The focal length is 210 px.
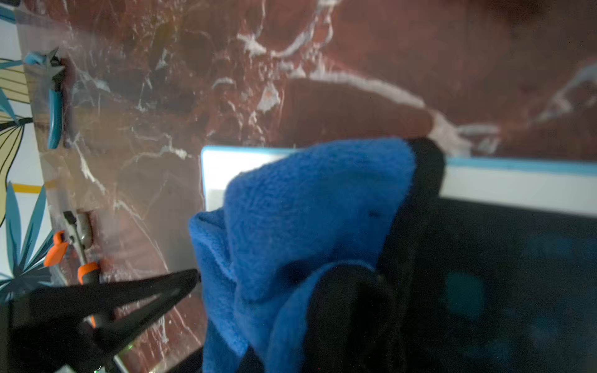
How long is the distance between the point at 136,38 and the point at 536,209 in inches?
9.01

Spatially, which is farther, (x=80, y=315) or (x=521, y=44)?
(x=80, y=315)

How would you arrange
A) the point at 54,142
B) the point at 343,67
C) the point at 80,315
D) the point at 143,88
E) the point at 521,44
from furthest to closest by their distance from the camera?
the point at 54,142 > the point at 143,88 > the point at 80,315 > the point at 343,67 > the point at 521,44

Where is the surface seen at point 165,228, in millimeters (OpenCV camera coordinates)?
(-105, 34, 171)

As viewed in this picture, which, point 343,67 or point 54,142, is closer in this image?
point 343,67

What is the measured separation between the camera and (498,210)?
62 mm

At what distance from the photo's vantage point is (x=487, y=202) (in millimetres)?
63

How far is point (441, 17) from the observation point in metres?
0.063

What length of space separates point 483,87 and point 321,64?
0.175 ft

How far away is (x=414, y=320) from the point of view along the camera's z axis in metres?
0.078

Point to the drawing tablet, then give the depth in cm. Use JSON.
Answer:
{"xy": [516, 274], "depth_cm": 6.2}

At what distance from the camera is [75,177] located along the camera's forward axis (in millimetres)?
275

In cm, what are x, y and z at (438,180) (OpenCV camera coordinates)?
(4.6, -0.1, 6.6)

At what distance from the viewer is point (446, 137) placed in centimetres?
6.7

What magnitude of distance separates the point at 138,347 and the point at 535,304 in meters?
0.354

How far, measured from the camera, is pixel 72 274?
371 mm

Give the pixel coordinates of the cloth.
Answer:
(307, 210)

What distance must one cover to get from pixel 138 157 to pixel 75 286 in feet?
0.320

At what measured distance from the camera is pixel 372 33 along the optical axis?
7.3 centimetres
